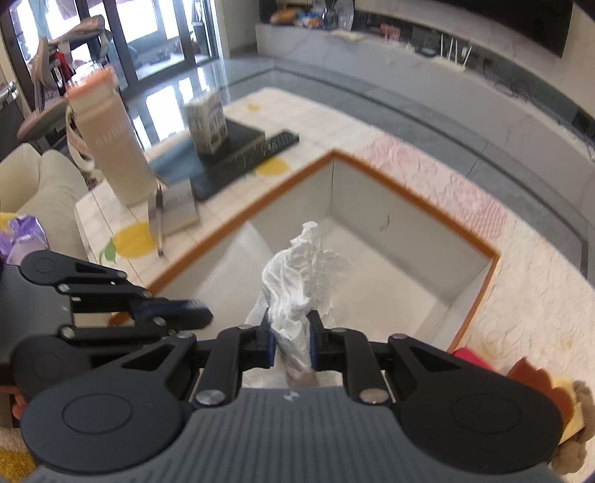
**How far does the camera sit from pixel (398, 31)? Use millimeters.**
1293 mm

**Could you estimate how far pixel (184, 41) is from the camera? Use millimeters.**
1764 mm

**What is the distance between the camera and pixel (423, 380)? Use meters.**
0.061 m

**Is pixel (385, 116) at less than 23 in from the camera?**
no

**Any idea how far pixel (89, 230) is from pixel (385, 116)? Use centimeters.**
139.6 cm

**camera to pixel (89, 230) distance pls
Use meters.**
0.403 m

